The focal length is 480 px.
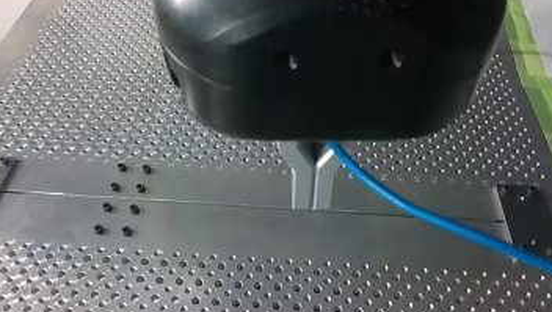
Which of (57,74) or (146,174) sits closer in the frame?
(146,174)

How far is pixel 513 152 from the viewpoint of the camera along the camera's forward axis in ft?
1.98

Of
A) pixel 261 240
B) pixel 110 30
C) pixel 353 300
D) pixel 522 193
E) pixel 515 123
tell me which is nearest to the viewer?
pixel 353 300

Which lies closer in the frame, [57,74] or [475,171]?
[475,171]

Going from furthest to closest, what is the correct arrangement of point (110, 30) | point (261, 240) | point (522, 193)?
point (110, 30), point (522, 193), point (261, 240)

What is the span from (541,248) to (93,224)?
485 millimetres

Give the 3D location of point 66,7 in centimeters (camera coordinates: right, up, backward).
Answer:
(-35.1, 24.9, -81.8)

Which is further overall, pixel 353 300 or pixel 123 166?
pixel 123 166

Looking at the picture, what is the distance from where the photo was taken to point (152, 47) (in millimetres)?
744

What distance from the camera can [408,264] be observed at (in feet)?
1.62

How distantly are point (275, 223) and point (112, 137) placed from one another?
0.25 m

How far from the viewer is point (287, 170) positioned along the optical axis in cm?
58.2

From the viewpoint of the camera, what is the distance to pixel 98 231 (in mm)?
516

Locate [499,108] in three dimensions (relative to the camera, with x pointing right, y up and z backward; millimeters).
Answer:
(306, 64, -661)

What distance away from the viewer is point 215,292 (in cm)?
46.9

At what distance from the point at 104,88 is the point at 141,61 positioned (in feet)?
0.24

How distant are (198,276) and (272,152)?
0.621 feet

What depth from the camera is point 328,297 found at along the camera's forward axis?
46.8 cm

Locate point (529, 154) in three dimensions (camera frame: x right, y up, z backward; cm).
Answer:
(31.9, 0.2, -60.4)

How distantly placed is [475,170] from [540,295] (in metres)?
0.17

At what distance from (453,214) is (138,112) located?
0.42 metres

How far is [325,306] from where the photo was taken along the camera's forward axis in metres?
0.46

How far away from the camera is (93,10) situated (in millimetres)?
812
